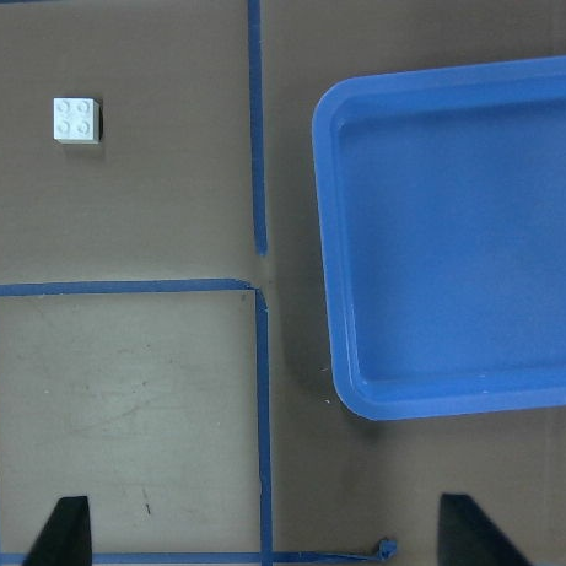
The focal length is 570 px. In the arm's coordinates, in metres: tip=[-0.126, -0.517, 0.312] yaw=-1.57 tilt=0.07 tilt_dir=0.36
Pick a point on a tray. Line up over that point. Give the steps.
Tray: pixel (463, 178)
Where the gripper would land: (251, 348)
Offset right in the image ≈ 0.174 m
Offset up in the image ≈ 0.136 m
Image right, in the arm's axes = (cos(yaw), sin(yaw)) = (cos(-1.57), sin(-1.57)) = (0.001, -1.000)
Image up, in the arm's axes = (-sin(yaw), cos(yaw)) = (1.000, 0.001)
Move = offset right × image right + offset up × image up = 0.174 × (0.001, -1.000) + 0.136 × (1.000, 0.001) = (0.136, -0.174) m
New position = tip + move = (-0.126, -0.517) + (0.136, -0.174) = (0.010, -0.691) m
Length of the move = √(0.136² + (-0.174)²) = 0.221 m
Lined up already (within 0.02 m)? 0.221 ≥ 0.02, so no
